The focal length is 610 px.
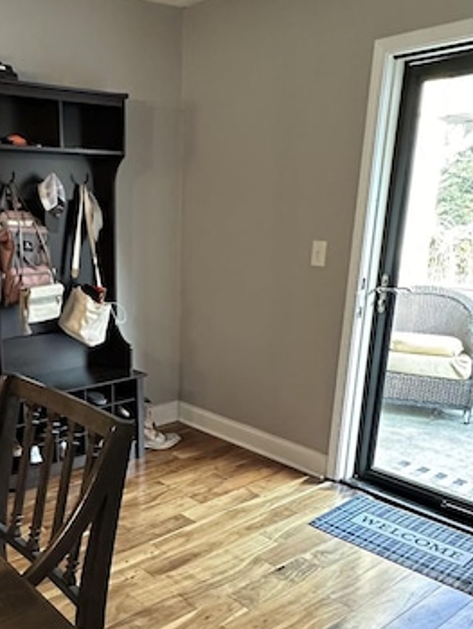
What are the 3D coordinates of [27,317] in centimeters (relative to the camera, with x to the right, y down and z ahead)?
(-102, 3, 284)

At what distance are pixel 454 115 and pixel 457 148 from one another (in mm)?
178

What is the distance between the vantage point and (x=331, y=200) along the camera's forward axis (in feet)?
10.3

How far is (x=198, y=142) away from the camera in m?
3.70

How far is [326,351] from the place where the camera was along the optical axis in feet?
10.5

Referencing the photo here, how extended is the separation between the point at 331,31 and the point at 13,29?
1466 mm

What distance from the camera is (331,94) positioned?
3117 mm

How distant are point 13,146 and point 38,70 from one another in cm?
54

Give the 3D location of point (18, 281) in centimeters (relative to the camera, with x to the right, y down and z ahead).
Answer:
(-104, -14, 281)

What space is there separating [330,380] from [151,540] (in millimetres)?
1257

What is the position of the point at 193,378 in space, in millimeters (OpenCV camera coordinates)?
(-300, 442, 3895)

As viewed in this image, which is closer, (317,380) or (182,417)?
(317,380)

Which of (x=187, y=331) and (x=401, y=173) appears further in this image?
(x=187, y=331)

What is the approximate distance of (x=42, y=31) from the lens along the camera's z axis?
3.11 meters

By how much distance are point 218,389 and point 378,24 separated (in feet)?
6.45

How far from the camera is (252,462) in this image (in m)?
3.37

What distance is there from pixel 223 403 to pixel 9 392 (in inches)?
91.6

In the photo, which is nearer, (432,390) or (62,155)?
(62,155)

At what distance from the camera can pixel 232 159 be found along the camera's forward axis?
3.55 meters

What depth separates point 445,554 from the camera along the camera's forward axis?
2.53 m

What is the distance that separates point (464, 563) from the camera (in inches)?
97.4
